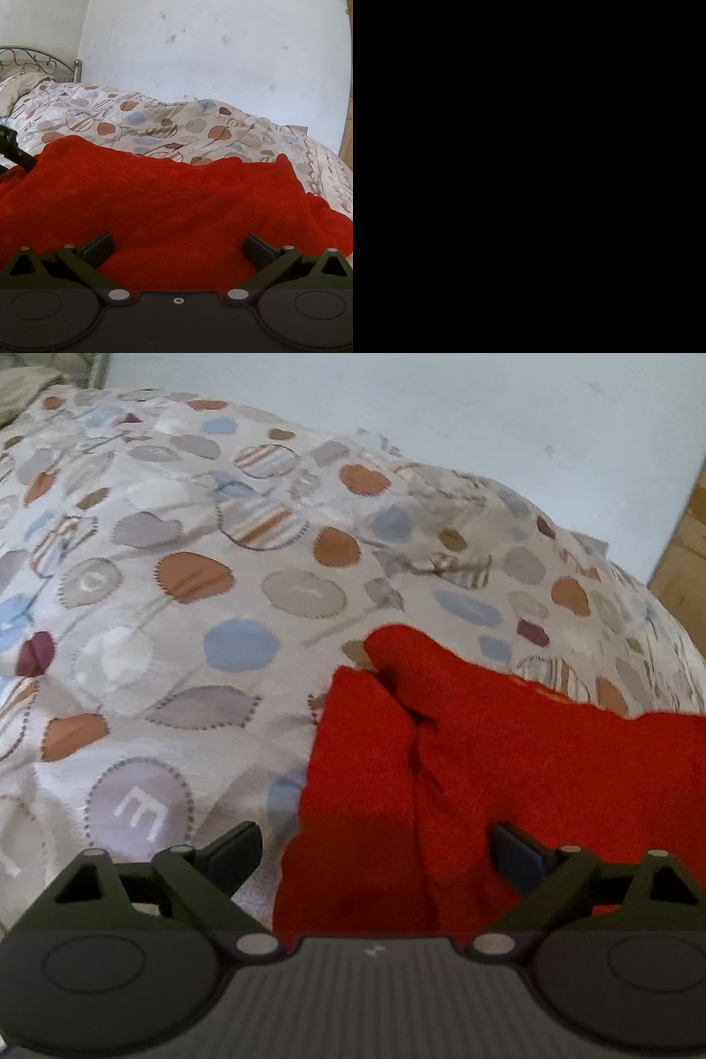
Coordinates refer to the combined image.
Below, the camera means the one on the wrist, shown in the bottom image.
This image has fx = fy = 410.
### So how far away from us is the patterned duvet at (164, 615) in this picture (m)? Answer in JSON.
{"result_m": 0.255}

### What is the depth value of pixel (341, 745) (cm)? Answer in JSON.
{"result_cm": 17.9}

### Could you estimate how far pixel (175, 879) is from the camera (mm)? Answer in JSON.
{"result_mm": 79}

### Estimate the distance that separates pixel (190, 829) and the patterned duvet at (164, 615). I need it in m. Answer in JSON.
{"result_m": 0.163}

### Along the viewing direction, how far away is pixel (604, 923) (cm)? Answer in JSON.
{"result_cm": 5.5}

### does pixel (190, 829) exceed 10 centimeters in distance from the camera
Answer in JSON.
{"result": true}

